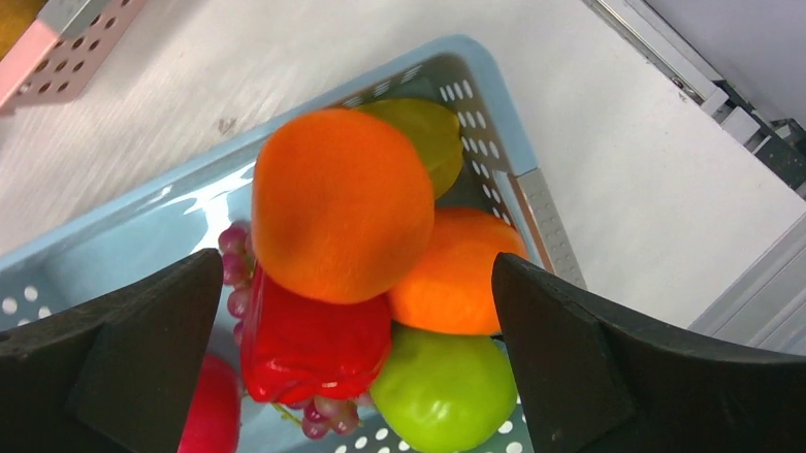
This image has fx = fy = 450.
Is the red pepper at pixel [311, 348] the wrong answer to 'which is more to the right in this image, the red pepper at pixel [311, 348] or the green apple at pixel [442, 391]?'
yes
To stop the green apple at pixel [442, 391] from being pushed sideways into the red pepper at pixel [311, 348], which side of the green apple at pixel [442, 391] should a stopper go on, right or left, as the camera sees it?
left
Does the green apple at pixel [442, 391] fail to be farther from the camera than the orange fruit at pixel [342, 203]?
no
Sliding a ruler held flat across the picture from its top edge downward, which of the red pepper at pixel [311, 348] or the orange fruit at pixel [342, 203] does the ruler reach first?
the orange fruit
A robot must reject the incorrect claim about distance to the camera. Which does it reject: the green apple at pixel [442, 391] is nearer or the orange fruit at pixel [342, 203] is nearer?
the green apple is nearer
